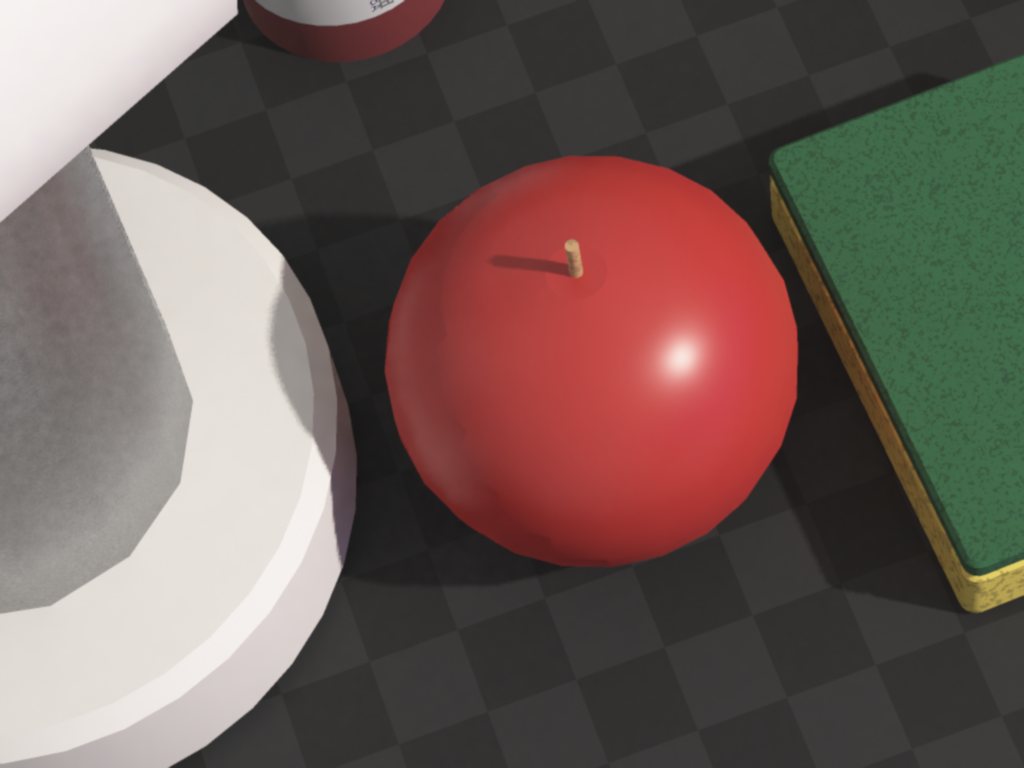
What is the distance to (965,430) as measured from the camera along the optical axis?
629 mm

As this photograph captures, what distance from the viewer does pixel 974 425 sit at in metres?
0.630

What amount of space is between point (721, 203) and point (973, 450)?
68mm

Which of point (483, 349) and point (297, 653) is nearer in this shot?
point (483, 349)

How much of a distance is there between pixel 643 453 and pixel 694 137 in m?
0.118

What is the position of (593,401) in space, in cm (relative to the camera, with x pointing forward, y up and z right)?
(59.3, -0.3, 1.5)

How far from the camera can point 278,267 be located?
651mm

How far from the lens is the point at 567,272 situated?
59.9 cm

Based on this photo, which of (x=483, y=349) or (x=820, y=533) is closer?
(x=483, y=349)

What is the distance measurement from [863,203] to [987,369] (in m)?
0.044

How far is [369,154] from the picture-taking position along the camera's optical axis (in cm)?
70.0

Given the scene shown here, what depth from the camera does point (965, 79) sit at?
0.663 metres

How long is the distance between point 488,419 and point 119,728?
0.092 metres

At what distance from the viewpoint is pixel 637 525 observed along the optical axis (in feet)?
1.994

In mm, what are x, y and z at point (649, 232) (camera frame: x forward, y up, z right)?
(603, 28, 25)

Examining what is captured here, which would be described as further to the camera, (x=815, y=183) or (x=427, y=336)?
(x=815, y=183)

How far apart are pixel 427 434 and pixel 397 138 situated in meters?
0.110

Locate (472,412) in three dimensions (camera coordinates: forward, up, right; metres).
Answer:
(0.601, -0.005, -0.007)

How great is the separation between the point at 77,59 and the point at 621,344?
0.478ft

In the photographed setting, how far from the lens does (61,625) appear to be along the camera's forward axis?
620 millimetres

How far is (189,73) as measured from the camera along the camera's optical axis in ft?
2.340
